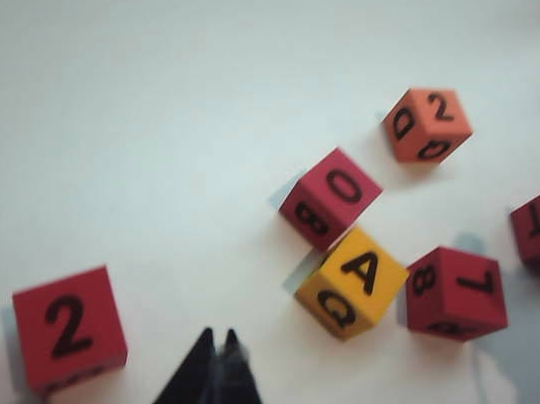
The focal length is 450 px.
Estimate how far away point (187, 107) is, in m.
0.409
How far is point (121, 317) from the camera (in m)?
0.306
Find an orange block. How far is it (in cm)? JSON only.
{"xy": [427, 125], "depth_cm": 40.7}
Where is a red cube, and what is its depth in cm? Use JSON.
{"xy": [71, 339], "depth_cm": 24.6}
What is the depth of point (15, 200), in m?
0.326
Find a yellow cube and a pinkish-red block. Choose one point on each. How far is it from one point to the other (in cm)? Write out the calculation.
Yellow cube: pixel (348, 293), depth ≈ 30.4 cm
Pinkish-red block: pixel (330, 195), depth ≈ 34.1 cm
Gap across the image ≈ 6.3 cm
Depth gap = 34.1 - 30.4 = 3.7 cm
Straight-line distance = √(gap across the image² + depth gap²) = √(6.3² + 3.7²) = 7.3 cm
